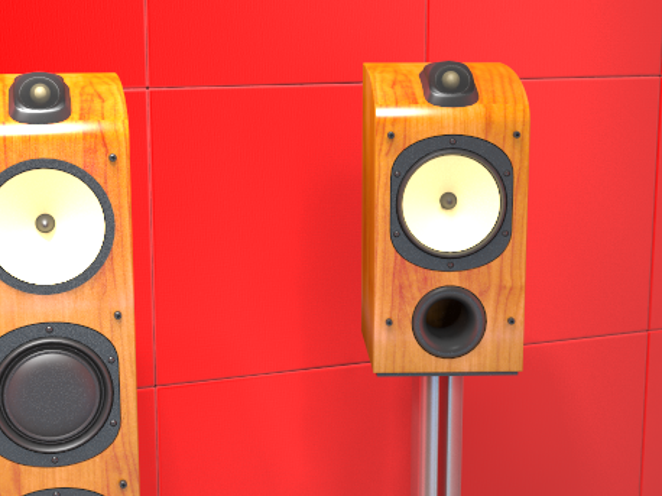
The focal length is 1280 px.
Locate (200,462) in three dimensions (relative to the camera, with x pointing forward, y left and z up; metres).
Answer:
(2.21, 0.23, -0.37)

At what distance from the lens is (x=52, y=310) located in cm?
153

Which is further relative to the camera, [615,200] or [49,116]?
[615,200]

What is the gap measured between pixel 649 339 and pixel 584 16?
0.65 m

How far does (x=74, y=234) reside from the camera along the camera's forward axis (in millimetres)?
1534

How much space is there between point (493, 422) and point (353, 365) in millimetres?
324

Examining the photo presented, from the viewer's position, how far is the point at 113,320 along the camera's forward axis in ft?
5.08

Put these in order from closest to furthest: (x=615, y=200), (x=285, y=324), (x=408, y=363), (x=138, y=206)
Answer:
(x=408, y=363) → (x=138, y=206) → (x=285, y=324) → (x=615, y=200)

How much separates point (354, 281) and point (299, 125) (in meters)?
0.30

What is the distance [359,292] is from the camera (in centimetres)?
228

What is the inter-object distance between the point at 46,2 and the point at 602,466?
54.9 inches

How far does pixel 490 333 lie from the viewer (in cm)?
173

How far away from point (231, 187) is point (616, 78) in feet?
2.55

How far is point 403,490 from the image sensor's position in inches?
93.8

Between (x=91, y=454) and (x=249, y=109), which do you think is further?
(x=249, y=109)

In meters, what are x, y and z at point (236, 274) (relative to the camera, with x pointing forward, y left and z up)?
(2.18, 0.16, -0.04)

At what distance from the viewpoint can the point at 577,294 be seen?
2458mm

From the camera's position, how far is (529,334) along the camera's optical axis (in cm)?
243

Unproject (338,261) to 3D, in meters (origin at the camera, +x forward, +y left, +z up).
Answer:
(2.25, -0.01, -0.02)

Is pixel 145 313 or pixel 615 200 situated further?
pixel 615 200

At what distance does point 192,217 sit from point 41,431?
0.66 m

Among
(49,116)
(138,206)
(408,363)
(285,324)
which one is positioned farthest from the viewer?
(285,324)

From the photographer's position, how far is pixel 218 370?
2.20 meters
